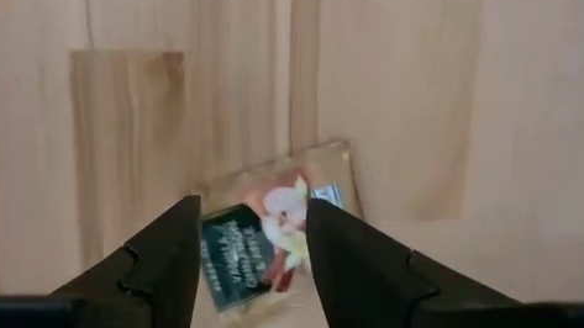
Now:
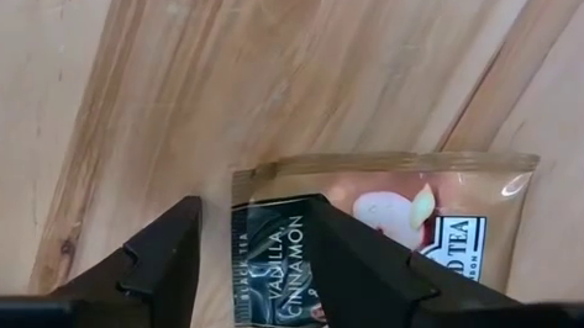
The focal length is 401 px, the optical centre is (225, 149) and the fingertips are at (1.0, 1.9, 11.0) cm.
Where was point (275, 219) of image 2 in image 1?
[218, 228]
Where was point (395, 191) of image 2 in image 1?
[283, 185]
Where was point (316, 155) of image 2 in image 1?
[225, 176]
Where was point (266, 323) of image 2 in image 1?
[236, 300]
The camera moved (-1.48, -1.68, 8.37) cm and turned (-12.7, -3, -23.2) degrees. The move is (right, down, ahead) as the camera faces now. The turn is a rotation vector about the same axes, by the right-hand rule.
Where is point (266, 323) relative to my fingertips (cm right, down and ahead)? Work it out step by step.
Match in image 1: (236, 300)
Lens distortion: small
Without the rotation = (236, 300) rotated by (12.7, 3, 23.2) degrees = (215, 204)
Disparity in y = 204 - 323 = -119 px
Pixels from centre = 204 - 149 = 55 px
Depth = (focal length * move down - pixels from centre * move ahead) / disparity = (401 * (-1.68) - 55 * 8.37) / (-119) = (-673.68 - 460.35) / (-119) = -1134.03 / (-119) = 9.5 cm
Right of the camera = (x - centre x) * depth / focal length = (266 - 225) * 9.5 / 401 = 1.0 cm
Down from the camera = (y - centre y) * depth / focal length = (323 - 149) * 9.5 / 401 = 4.1 cm
From the fingertips = (right, down, depth) - fingertips = (1.0, 4.1, 9.5) - (1.0, 1.9, 11.0) = (0.0, 2.2, -1.5) cm
Would closing now pinch that exact spot? maybe
